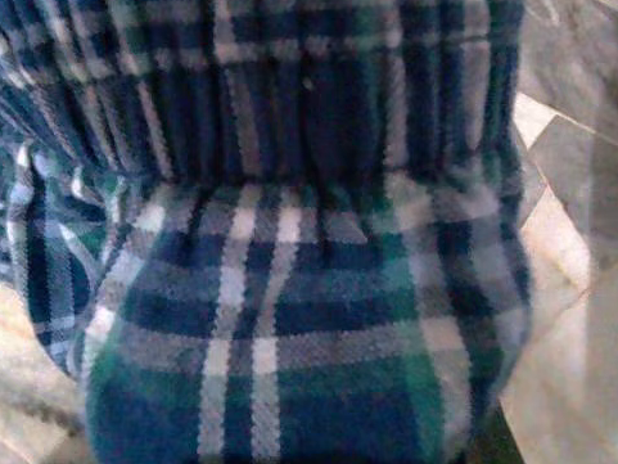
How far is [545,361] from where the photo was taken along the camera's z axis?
0.867 m

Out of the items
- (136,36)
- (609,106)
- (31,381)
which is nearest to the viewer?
(136,36)

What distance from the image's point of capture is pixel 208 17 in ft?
0.194

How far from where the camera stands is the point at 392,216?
0.065 meters

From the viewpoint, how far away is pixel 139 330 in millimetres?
62

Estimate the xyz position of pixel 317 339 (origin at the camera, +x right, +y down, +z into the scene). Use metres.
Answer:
(0.001, 0.013, 0.062)

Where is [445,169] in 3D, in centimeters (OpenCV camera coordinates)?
(1.7, -0.8, 6.8)

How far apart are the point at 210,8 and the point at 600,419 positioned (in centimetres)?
99.5

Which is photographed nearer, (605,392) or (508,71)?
(508,71)

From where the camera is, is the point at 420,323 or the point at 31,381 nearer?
the point at 420,323

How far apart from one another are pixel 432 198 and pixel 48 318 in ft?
0.244

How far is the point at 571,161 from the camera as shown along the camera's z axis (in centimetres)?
91.3

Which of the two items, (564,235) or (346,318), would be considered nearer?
(346,318)

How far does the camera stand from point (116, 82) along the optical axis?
63 millimetres

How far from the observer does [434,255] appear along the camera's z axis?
65mm

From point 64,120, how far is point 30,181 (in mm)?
28

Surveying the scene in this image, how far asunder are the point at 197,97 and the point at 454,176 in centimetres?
3.4

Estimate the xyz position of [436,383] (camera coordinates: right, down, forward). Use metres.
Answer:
(0.015, 0.018, 0.063)

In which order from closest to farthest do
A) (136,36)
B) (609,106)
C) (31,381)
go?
(136,36) → (31,381) → (609,106)

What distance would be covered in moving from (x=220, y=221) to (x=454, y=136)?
0.032 meters

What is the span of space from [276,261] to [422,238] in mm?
18

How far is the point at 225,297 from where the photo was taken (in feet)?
0.205

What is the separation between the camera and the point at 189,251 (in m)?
0.064
